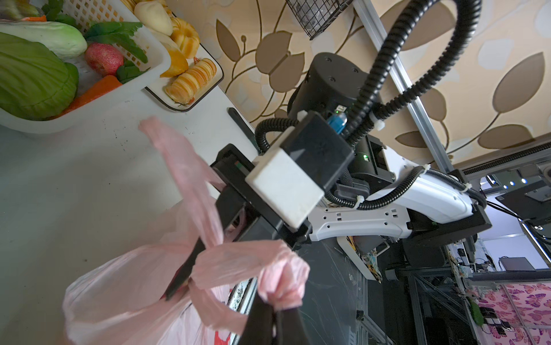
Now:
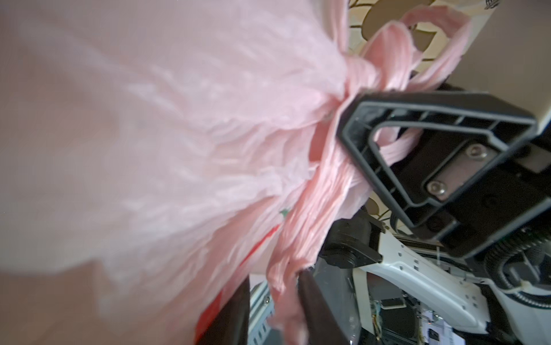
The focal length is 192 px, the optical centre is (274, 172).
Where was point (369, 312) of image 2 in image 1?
[364, 266]
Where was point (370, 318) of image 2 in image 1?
[367, 269]
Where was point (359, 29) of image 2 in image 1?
[256, 67]
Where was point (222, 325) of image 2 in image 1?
moved
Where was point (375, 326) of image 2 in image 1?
[375, 273]
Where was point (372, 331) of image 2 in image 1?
[374, 278]
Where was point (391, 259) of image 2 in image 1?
[320, 230]
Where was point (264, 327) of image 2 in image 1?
hidden
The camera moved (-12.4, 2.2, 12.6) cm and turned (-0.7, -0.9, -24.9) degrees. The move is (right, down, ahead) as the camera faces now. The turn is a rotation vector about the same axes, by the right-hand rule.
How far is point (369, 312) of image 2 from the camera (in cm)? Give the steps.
Match in image 1: (364, 266)
Lens distortion: small, but non-square pixels can throw off triangulation
Depth by eye: about 64.2 cm
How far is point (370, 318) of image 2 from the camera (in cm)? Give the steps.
Match in image 1: (367, 269)
Lens distortion: small, but non-square pixels can throw off triangulation
Depth by eye: about 64.5 cm
